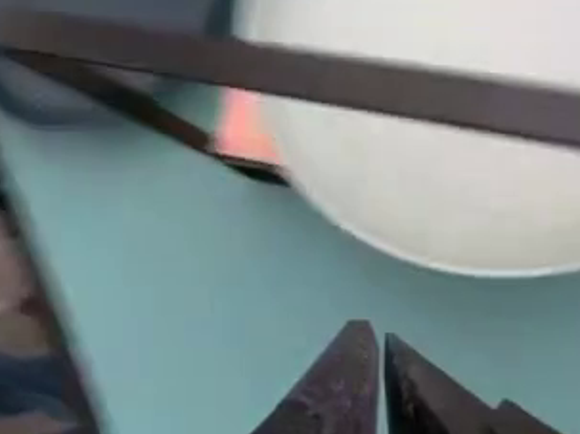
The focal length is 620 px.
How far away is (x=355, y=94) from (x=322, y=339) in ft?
0.623

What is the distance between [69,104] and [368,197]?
0.710ft

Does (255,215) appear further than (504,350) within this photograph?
Yes

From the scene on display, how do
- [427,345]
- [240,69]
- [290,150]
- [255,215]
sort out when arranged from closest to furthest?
[240,69]
[290,150]
[427,345]
[255,215]

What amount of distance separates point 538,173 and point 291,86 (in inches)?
4.96

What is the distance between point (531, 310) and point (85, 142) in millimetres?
266

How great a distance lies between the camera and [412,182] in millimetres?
243

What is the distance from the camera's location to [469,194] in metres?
0.237

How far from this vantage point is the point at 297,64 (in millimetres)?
145

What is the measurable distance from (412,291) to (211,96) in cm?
15.3

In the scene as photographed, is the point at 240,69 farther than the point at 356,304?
No

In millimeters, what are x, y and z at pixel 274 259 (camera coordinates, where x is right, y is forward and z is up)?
(-8, 324, -22)

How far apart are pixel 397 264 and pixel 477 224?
0.076m

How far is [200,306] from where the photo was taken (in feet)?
1.116

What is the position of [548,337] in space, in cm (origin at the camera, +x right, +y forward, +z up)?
(11.5, 26.9, -5.3)

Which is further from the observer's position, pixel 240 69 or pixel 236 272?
pixel 236 272

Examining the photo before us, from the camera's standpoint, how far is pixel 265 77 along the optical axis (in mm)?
148

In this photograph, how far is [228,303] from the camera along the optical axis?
1.092ft

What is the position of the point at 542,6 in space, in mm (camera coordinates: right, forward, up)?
(102, 248, 85)

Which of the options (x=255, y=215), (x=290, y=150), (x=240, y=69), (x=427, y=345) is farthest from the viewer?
(x=255, y=215)

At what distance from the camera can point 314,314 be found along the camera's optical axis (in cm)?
31.1

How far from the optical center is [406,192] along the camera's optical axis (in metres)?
0.242

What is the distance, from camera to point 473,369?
279 millimetres
